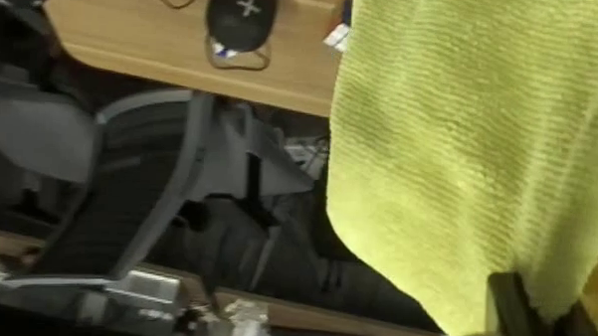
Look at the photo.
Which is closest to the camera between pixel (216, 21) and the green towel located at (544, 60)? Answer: the green towel located at (544, 60)
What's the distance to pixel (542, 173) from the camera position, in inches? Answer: 5.9 inches
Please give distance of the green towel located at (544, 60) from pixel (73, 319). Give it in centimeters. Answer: 345.2 centimeters
